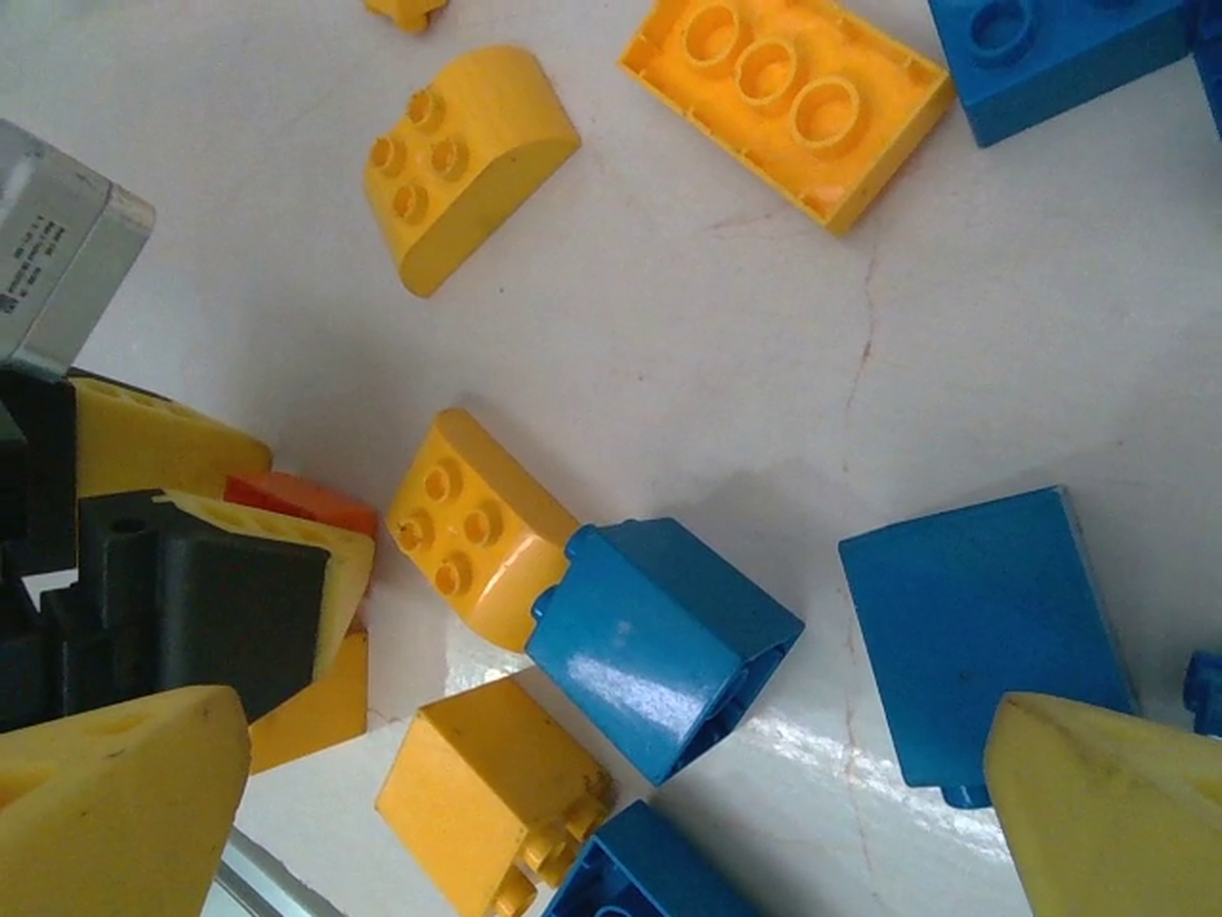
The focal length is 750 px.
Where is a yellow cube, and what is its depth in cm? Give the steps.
Pixel: (493, 797)
Endpoints: (421, 865), (558, 727)
Size in the image = √((558 - 421)² + (865 - 727)²) = 194 px
Real size ≈ 4.3 cm
Distance = focal length × real size / size in the image = 750 × 4.3 / 194 = 16.6 cm
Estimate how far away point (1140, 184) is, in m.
0.121
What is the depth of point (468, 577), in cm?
17.7
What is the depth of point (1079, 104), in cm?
12.5
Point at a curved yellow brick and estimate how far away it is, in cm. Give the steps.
Pixel: (485, 132)
Endpoints: (383, 233), (543, 74)
Size in the image = √((543 - 383)² + (233 - 74)²) = 226 px
Real size ≈ 5.7 cm
Distance = focal length × real size / size in the image = 750 × 5.7 / 226 = 18.9 cm
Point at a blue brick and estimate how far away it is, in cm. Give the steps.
Pixel: (978, 600)
Endpoints: (876, 683), (1104, 617)
Size in the image = √((1104 - 876)² + (683 - 617)²) = 237 px
Real size ≈ 3.2 cm
Distance = focal length × real size / size in the image = 750 × 3.2 / 237 = 10.1 cm
